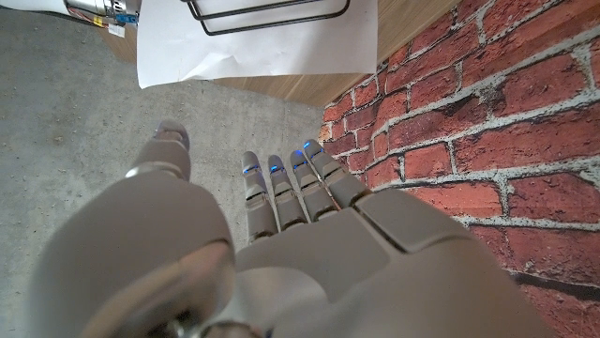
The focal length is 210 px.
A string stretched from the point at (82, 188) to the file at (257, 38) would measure 71.4 cm.
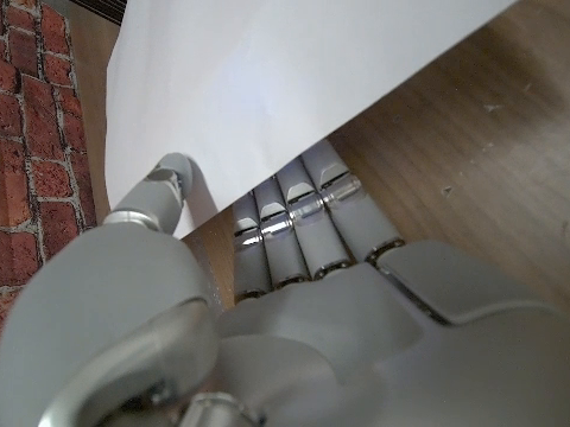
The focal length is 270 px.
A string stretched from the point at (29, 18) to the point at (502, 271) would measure 108.3 cm.
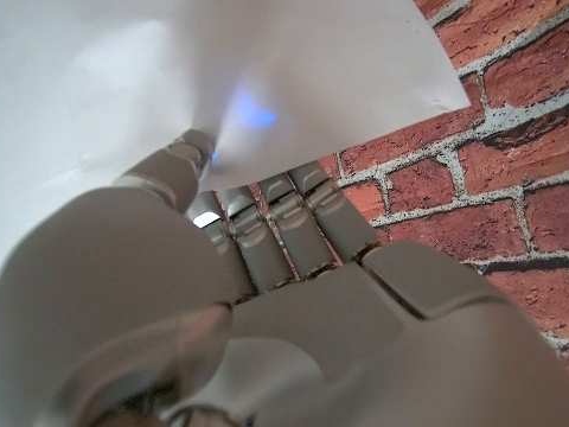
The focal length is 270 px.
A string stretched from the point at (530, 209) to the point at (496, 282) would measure 7.7 cm.
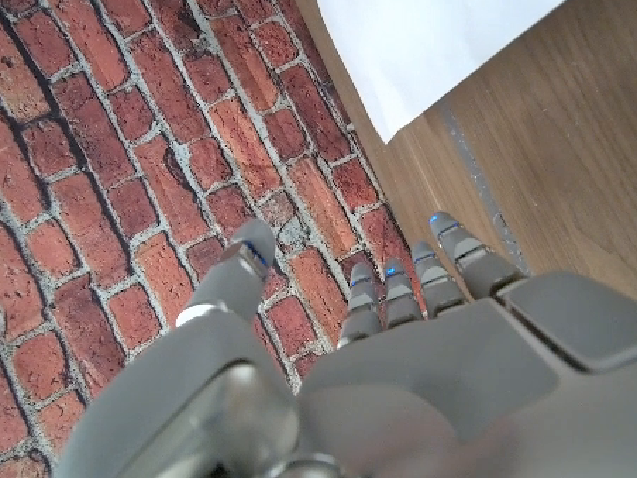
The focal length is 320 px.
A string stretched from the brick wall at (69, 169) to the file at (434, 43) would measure 62.4 cm.
